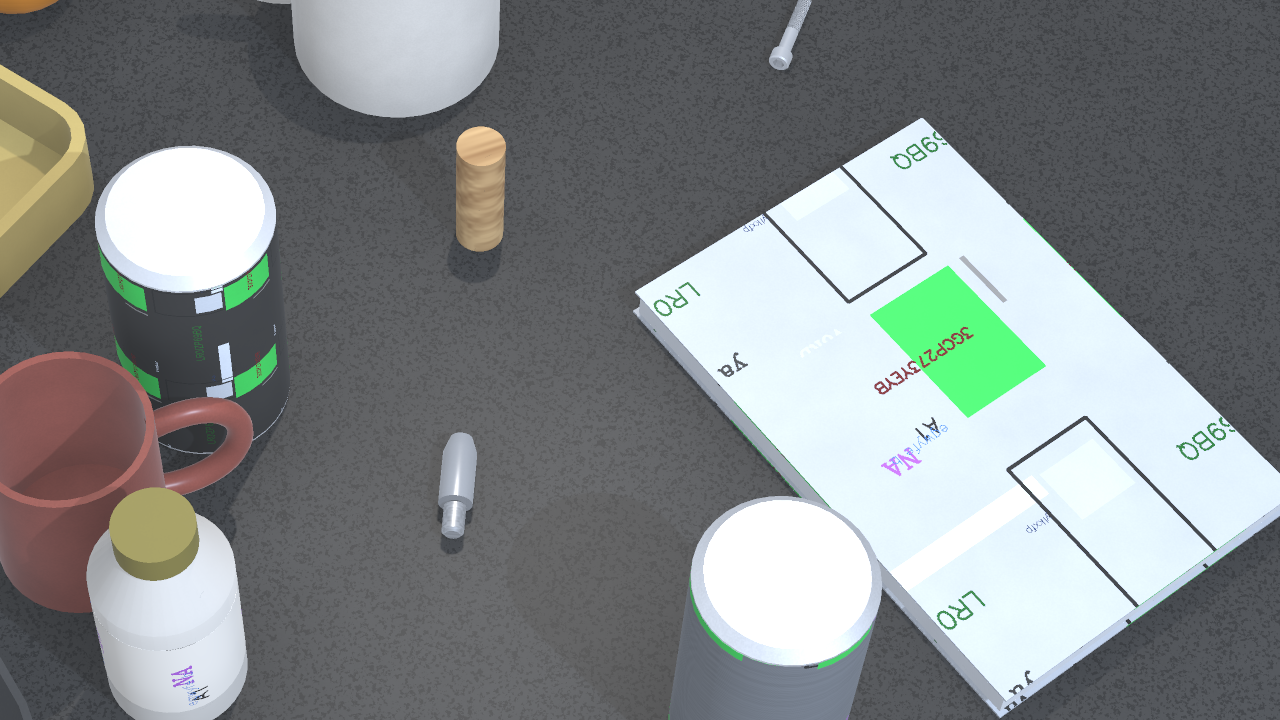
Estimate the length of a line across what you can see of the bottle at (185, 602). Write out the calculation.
Actual size ≈ 5.1 cm
Opposite edges: (94, 616), (239, 595)
Size in pixels = √((239 − 94)² + (616 − 595)²) = 147 px
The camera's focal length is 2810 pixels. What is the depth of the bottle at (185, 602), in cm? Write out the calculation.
Distance from the camera = focal length × actual size / size in pixels = 2810 × 5.1 / 147 = 97.5 cm
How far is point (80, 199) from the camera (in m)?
1.17
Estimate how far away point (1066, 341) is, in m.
1.15
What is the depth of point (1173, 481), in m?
1.12
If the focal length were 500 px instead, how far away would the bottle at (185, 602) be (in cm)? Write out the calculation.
Distance from the camera = focal length × actual size / size in pixels = 500 × 5.1 / 147 = 17.3 cm
